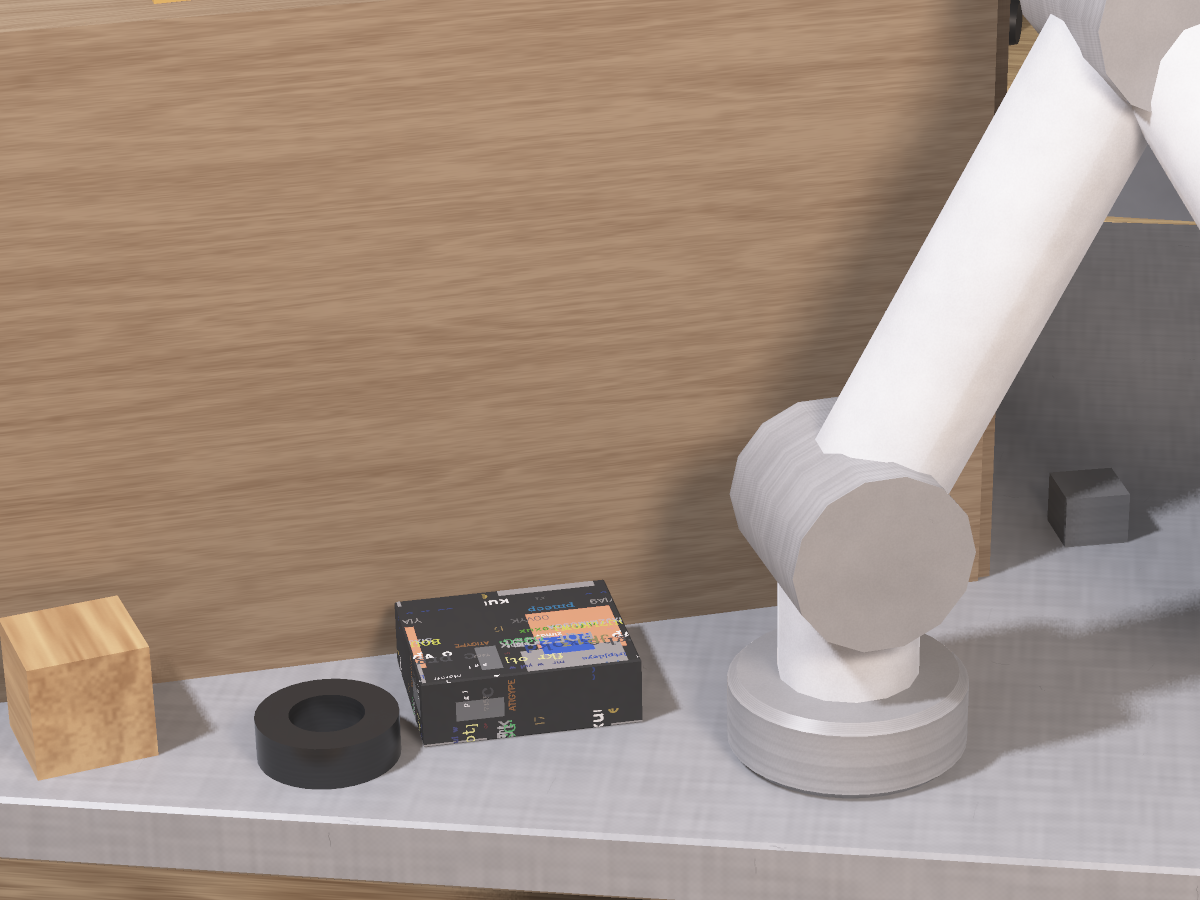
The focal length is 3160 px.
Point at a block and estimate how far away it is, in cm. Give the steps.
Position in the image: (1088, 507)
Endpoints: (1048, 510), (1129, 504)
Apparent size = √((1129 − 1048)² + (510 − 504)²) = 81 px
True size ≈ 3.9 cm
Depth = focal length × true size / apparent size = 3160 × 3.9 / 81 = 152.1 cm
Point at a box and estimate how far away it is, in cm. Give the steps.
Position in the image: (517, 663)
Endpoints: (402, 675), (635, 648)
Apparent size = √((635 − 402)² + (675 − 648)²) = 235 px
True size ≈ 10.2 cm
Depth = focal length × true size / apparent size = 3160 × 10.2 / 235 = 137.2 cm
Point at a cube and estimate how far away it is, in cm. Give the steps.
Position in the image: (78, 687)
Endpoints: (64, 606), (95, 768)
Apparent size = √((95 − 64)² + (768 − 606)²) = 165 px
True size ≈ 7.1 cm
Depth = focal length × true size / apparent size = 3160 × 7.1 / 165 = 136.0 cm
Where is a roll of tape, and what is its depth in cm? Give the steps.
Position in the image: (327, 734)
Endpoints: (255, 737), (399, 730)
Apparent size = √((399 − 255)² + (737 − 730)²) = 144 px
True size ≈ 6.0 cm
Depth = focal length × true size / apparent size = 3160 × 6.0 / 144 = 131.7 cm
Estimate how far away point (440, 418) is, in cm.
136.6
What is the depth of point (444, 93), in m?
1.31
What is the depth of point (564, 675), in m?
1.33
